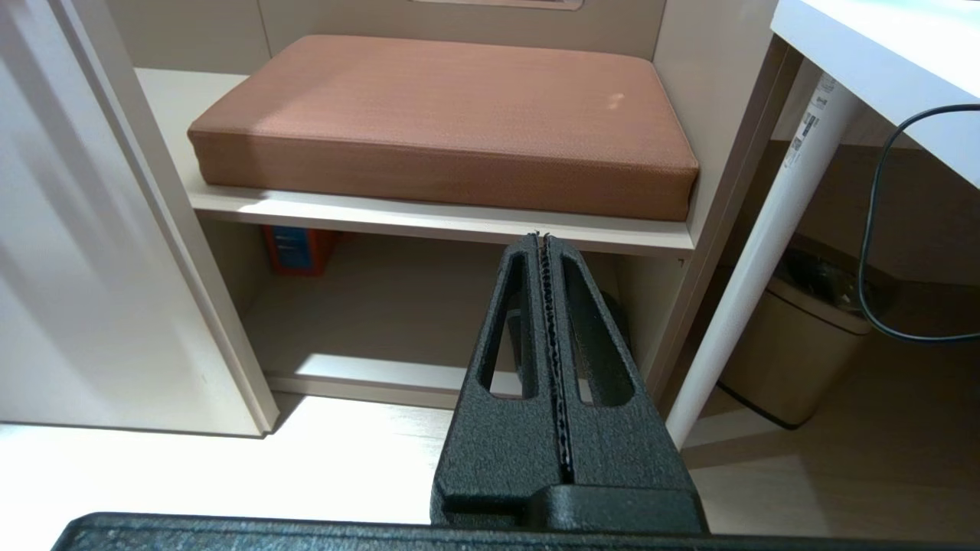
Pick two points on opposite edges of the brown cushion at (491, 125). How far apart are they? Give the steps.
Physical size ≈ 68.1 cm
Endpoints: (216, 103), (686, 141)
Apparent size = √((686 − 216)² + (141 − 103)²) = 472 px
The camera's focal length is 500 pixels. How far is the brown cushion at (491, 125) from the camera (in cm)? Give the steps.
Distance from the camera = focal length × physical size / apparent size = 500 × 68.1 / 472 = 72.1 cm
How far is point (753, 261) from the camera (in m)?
0.564
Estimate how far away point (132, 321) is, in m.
0.703
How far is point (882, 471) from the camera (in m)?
0.901
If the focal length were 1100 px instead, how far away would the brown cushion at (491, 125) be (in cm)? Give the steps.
Distance from the camera = focal length × physical size / apparent size = 1100 × 68.1 / 472 = 158.7 cm
